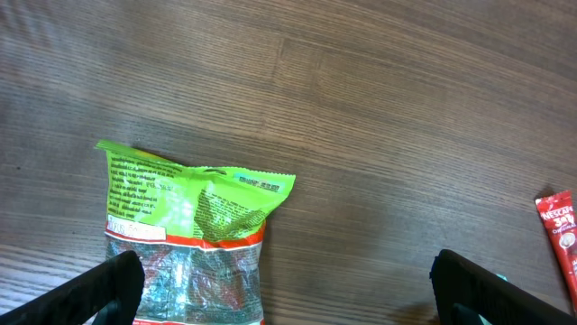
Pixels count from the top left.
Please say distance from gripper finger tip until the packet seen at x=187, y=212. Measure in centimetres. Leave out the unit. 13.8
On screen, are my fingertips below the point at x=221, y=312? no
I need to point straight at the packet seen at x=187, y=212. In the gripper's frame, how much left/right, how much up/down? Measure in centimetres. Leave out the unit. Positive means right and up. [-7.3, -5.3]
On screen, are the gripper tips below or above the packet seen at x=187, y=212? below
